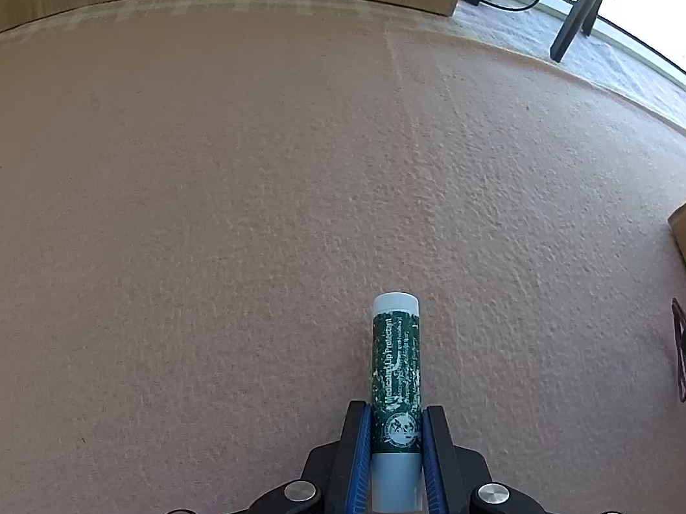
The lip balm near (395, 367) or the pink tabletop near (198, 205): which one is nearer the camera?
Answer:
the lip balm
